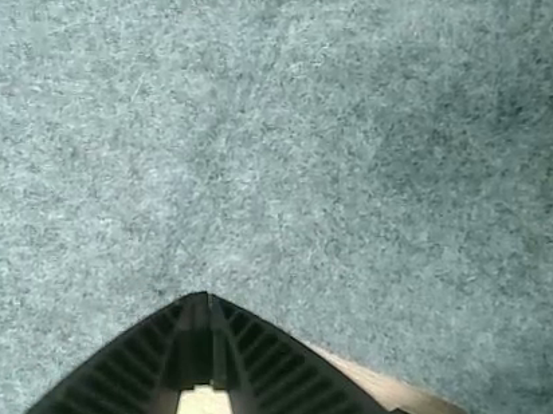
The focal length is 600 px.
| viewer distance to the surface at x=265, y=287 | 22.4 cm |
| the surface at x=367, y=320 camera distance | 22.3 cm |
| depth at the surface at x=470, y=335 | 22.3 cm |
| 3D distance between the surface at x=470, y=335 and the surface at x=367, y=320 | 3.7 cm |
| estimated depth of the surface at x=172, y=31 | 21.0 cm |
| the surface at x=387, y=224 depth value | 21.8 cm |
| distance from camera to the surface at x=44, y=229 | 22.7 cm |
